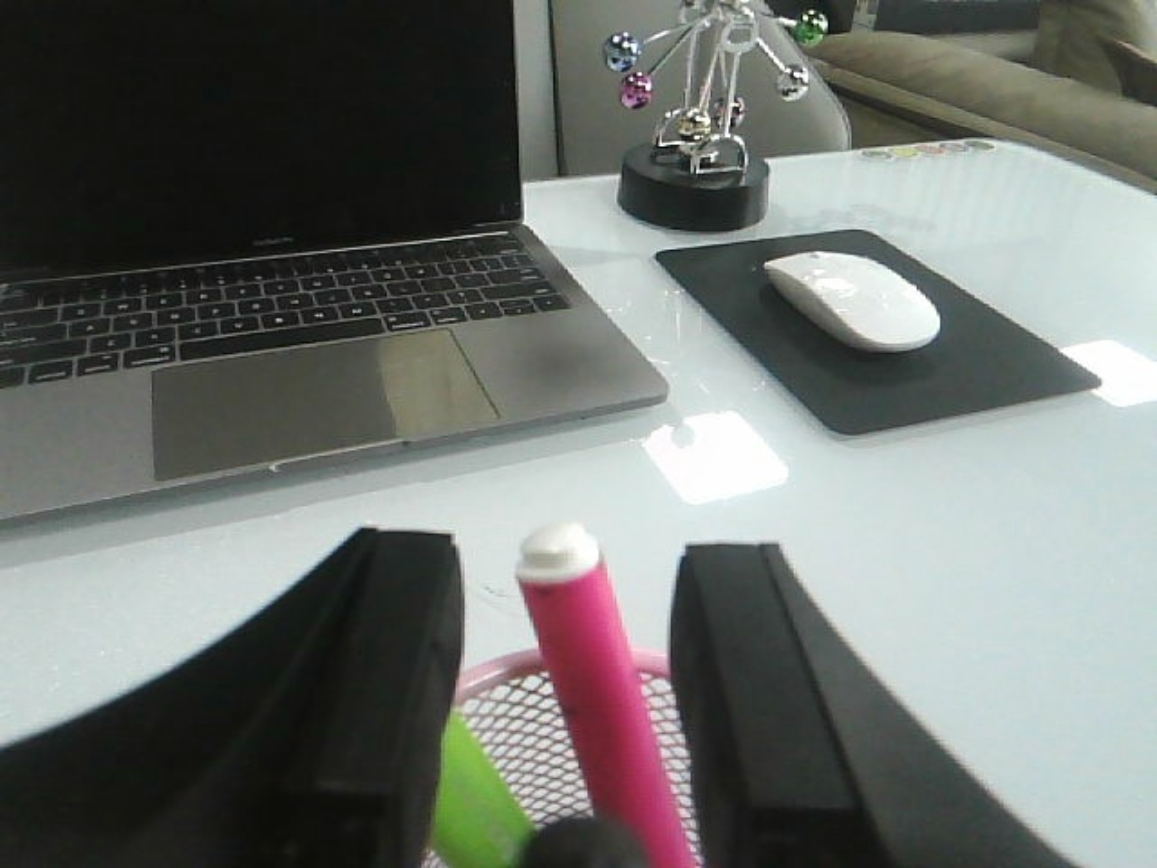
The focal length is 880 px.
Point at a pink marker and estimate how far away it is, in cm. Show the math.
Pixel: (564, 579)
Edges: (565, 714), (641, 690)
Apparent size = √((641 - 565)² + (714 - 690)²) = 80 px
Real size ≈ 1.5 cm
Depth = focal length × real size / apparent size = 880 × 1.5 / 80 = 16.5 cm
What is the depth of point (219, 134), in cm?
48.5
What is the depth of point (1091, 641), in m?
0.31
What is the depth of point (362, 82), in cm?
50.2
